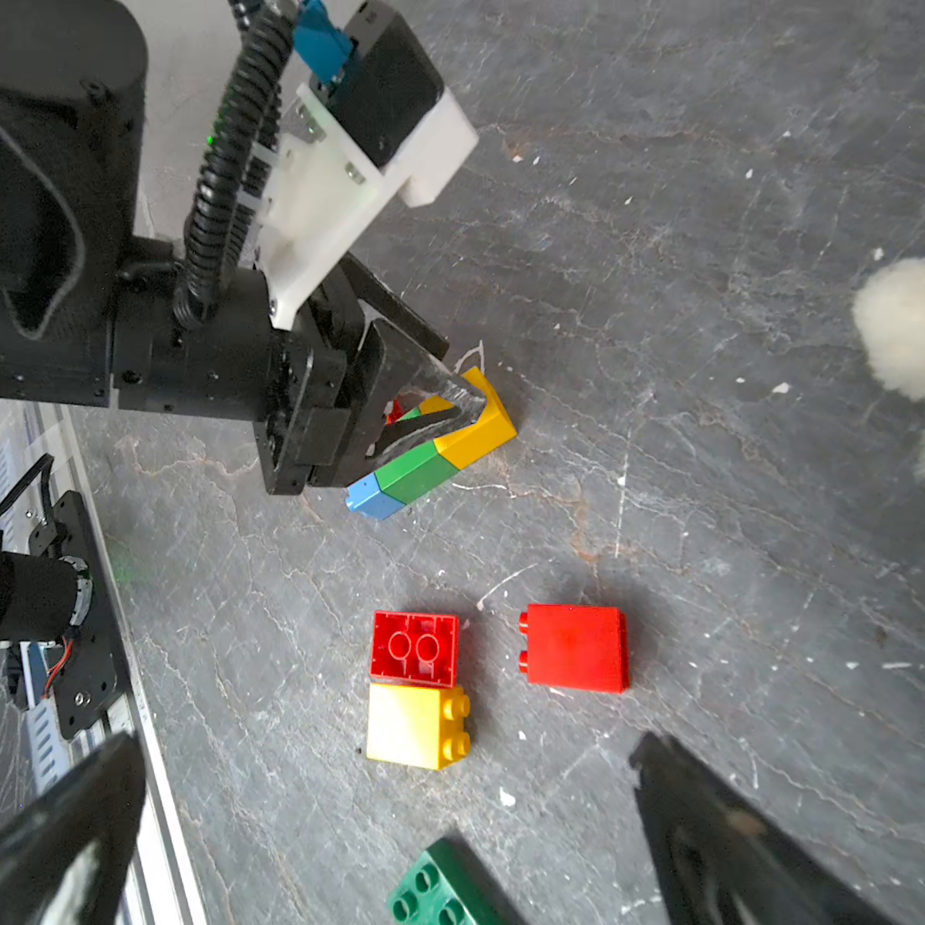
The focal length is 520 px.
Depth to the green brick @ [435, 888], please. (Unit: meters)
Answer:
0.230
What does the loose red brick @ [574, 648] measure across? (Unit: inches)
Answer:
1.6
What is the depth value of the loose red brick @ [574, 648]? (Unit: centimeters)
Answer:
22.0
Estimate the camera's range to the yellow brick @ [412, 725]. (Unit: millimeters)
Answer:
244
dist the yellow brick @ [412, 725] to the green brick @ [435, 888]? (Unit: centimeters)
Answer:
6.3
